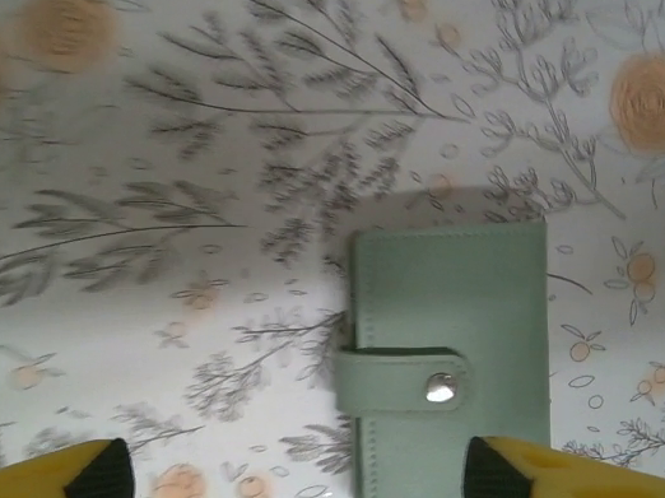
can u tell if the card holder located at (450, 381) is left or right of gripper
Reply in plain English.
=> The lateral correction needed for the card holder located at (450, 381) is to the right.
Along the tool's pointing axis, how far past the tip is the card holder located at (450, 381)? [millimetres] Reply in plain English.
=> For the fingertips to be even with the card holder located at (450, 381), the arm must advance 62 millimeters.
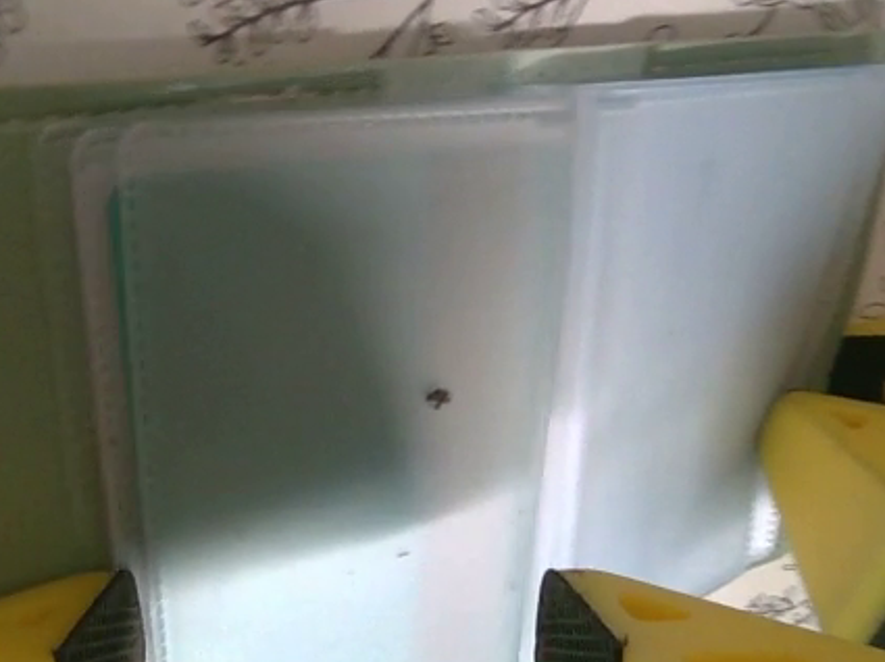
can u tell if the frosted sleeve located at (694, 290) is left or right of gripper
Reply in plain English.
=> The lateral correction needed for the frosted sleeve located at (694, 290) is to the right.
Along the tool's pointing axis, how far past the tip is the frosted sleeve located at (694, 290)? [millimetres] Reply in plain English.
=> For the fingertips to be even with the frosted sleeve located at (694, 290), the arm must advance 44 millimeters.
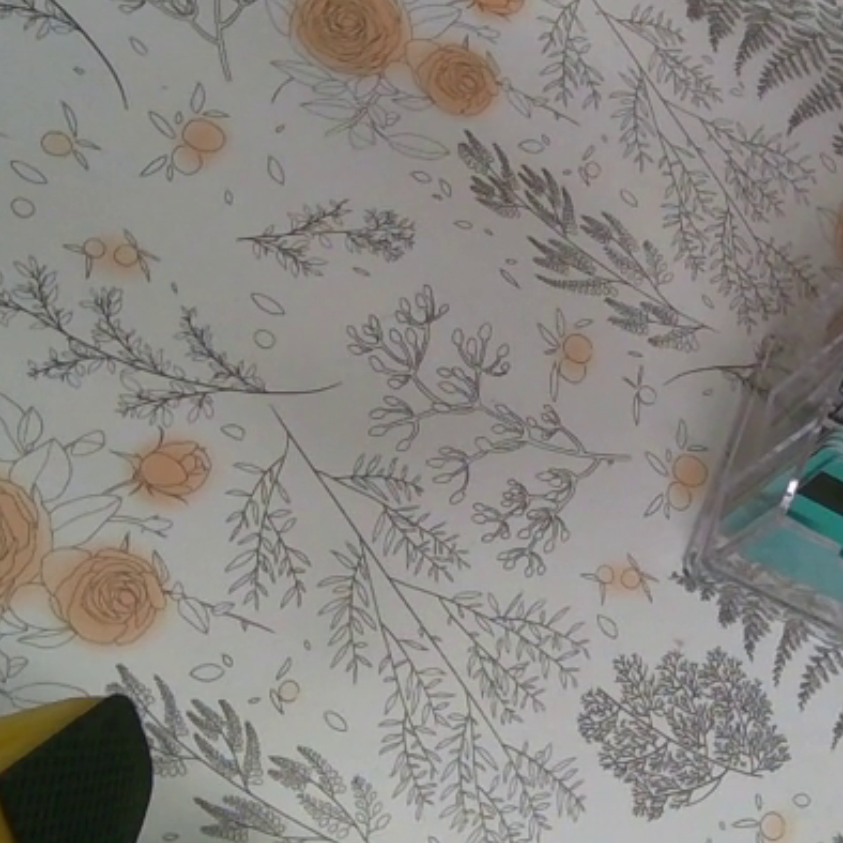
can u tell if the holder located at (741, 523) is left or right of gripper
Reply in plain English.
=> The lateral correction needed for the holder located at (741, 523) is to the right.
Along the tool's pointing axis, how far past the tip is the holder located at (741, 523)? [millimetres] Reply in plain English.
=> For the fingertips to be even with the holder located at (741, 523), the arm must advance 152 millimeters.
